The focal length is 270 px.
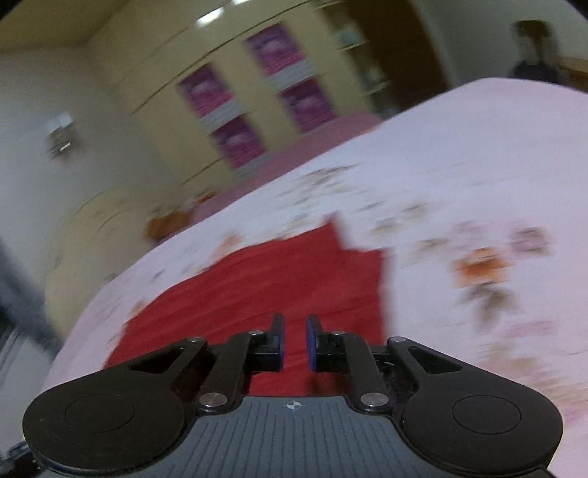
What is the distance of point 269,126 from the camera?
225.2 centimetres

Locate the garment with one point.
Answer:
(294, 283)

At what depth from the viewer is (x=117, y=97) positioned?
1847 mm

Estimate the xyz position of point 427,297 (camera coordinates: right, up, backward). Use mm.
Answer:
(132, -45, -251)

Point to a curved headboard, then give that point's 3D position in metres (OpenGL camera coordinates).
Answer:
[85,235], at (-1.262, 0.101, -1.252)

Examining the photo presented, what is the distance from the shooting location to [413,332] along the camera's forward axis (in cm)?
23.2

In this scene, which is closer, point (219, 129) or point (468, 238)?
point (468, 238)

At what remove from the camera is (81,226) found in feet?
4.08

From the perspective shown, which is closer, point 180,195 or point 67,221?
point 67,221

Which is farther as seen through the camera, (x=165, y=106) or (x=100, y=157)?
(x=165, y=106)

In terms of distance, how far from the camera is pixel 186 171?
241.6 centimetres

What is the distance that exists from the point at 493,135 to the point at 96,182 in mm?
2097

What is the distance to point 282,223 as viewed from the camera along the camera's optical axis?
524mm

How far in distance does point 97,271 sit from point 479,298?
168.6 centimetres

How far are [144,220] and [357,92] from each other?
2107 millimetres

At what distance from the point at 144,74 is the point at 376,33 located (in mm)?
2304

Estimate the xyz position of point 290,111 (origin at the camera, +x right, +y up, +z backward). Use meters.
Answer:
(-0.058, 1.257, -2.187)

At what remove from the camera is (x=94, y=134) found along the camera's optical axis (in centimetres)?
153.2

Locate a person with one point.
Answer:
(533, 52)

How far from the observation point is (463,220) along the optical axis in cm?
29.0
